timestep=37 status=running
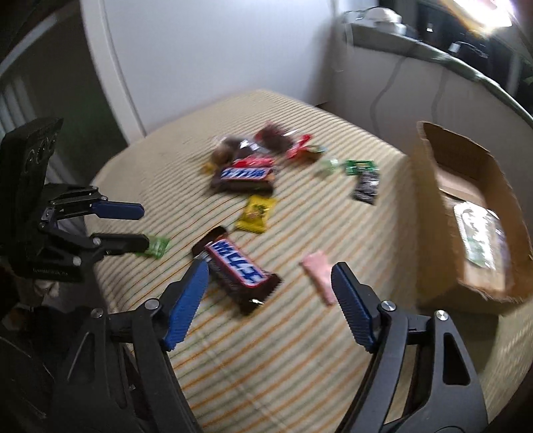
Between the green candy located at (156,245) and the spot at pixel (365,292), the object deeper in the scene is the green candy located at (156,245).
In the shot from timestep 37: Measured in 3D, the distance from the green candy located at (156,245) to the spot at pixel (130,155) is 234 mm.
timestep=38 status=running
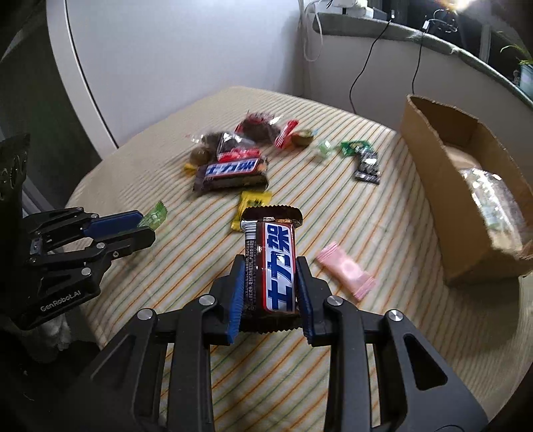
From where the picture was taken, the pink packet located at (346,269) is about 140 mm away.
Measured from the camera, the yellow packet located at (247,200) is 183 mm away.
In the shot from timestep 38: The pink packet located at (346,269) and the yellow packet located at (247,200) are 102 mm apart.
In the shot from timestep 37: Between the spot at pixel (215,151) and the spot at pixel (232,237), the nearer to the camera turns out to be the spot at pixel (232,237).
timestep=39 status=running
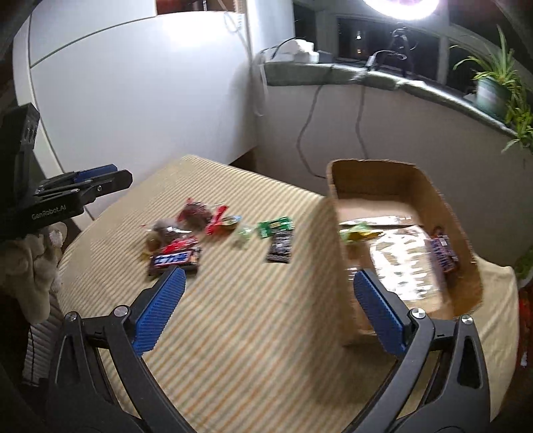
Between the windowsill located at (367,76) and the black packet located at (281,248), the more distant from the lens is the windowsill.
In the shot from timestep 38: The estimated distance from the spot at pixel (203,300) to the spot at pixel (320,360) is 91 mm.
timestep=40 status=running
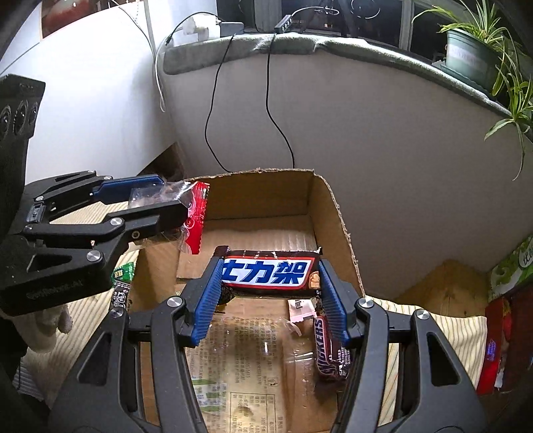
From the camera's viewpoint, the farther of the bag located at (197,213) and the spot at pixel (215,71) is the spot at pixel (215,71).
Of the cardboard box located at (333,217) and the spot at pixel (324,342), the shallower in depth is the spot at pixel (324,342).
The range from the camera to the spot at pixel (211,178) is 209 mm.
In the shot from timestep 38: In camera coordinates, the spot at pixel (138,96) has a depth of 297 mm.
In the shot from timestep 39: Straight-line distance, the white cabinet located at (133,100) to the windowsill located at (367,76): 567 mm.
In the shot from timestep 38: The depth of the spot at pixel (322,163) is 219 mm.
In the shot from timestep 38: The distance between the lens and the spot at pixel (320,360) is 103 mm.
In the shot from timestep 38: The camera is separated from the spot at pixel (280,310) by 89 mm.
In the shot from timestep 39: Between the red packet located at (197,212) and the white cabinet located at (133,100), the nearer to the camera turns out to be the red packet.
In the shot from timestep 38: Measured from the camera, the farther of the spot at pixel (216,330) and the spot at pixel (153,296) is the spot at pixel (153,296).
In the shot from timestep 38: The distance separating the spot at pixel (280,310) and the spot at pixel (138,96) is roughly 431 mm.
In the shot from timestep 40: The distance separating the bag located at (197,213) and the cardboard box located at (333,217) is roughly 115 mm.
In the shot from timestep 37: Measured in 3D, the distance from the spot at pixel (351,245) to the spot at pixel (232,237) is 117 mm.
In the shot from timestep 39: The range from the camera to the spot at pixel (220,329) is 197 mm.
